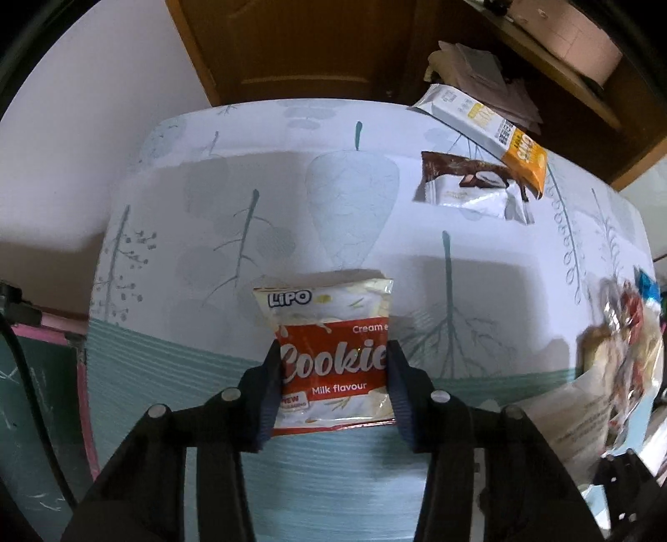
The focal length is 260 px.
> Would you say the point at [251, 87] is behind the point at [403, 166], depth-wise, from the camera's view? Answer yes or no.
yes
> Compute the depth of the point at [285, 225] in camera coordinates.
~133 millimetres
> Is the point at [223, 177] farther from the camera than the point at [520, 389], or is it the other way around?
the point at [223, 177]
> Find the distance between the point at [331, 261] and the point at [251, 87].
~1145 millimetres
